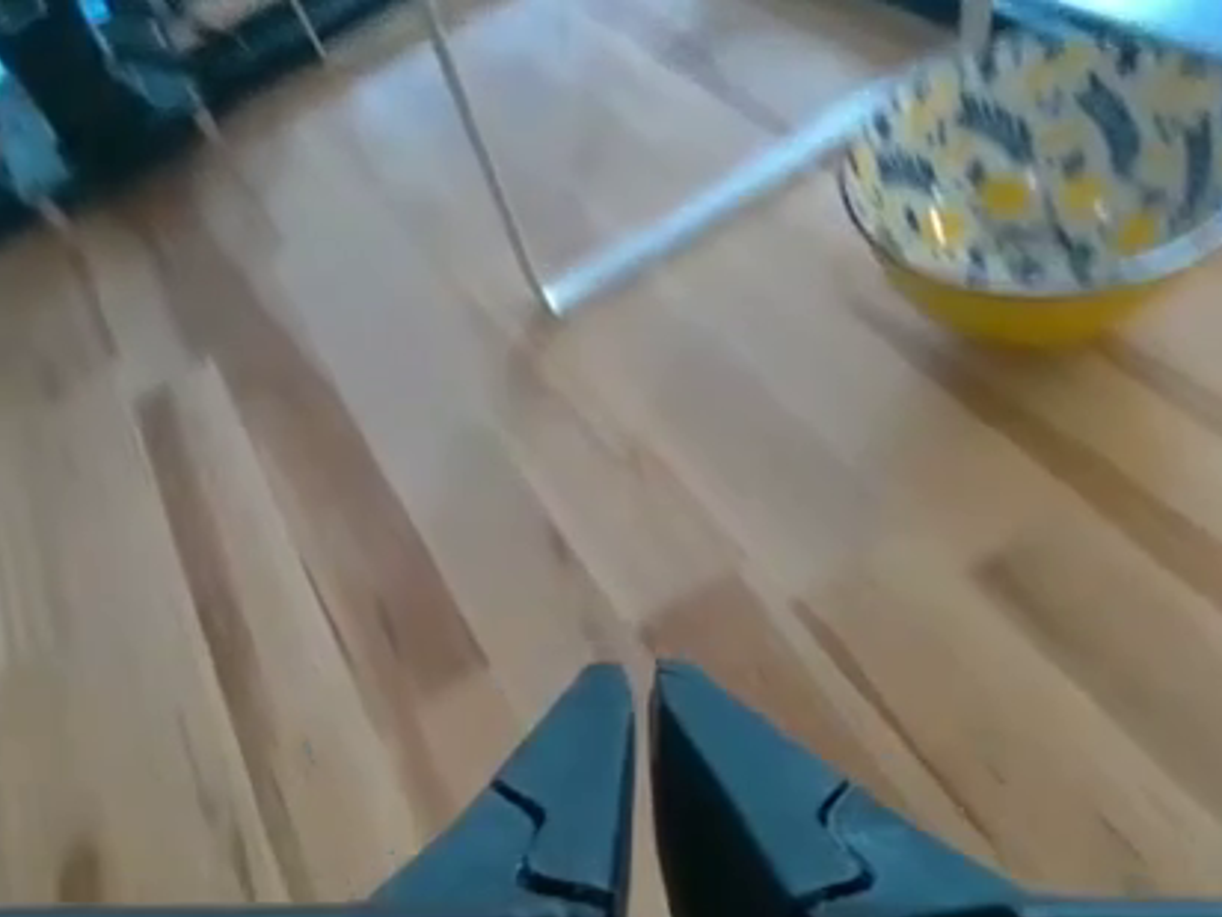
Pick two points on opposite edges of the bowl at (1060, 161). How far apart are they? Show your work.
True size: about 11.9 cm
Opposite edges: (892, 282), (1201, 60)
Size in pixels = sqrt((1201 - 892)^2 + (282 - 60)^2) = 380 px
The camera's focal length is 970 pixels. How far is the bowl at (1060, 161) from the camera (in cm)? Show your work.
Depth = focal length * true size / size in pixels = 970 * 11.9 / 380 = 30.4 cm
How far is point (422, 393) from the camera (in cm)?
39.8
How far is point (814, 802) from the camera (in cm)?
7.2
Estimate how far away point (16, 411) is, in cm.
47.8
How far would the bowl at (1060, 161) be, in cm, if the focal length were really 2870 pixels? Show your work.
Depth = focal length * true size / size in pixels = 2870 * 11.9 / 380 = 89.9 cm
